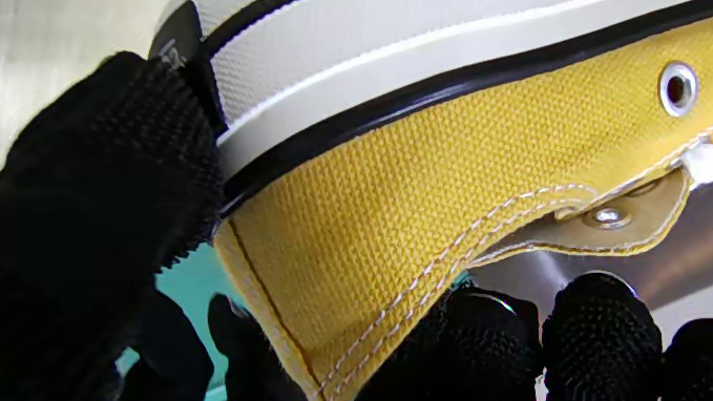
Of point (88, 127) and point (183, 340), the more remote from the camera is point (183, 340).
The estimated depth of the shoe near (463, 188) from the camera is 0.095 m.
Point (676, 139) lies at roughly 0.107 m from the camera.
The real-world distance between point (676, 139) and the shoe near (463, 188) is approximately 0.048 m.
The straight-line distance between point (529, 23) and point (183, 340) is 0.196 m.
